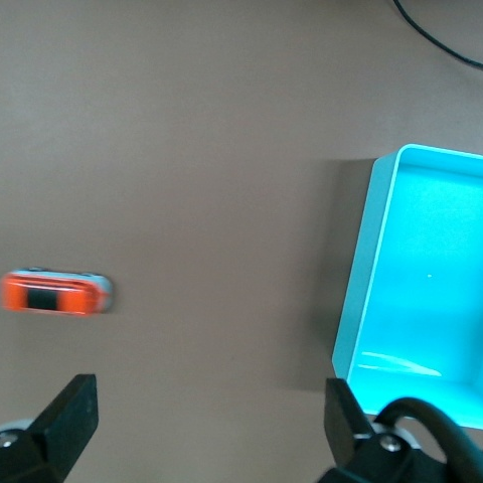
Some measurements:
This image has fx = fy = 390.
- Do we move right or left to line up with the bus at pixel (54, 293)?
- Left, judging by the image.
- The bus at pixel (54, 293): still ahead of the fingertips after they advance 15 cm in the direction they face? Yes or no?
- Yes.
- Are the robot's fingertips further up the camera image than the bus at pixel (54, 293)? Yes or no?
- No.
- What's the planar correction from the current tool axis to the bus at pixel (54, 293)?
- Move 22.5 cm to the left and 4.4 cm down.
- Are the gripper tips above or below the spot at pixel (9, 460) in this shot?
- In the shot, the gripper tips are above the spot at pixel (9, 460).
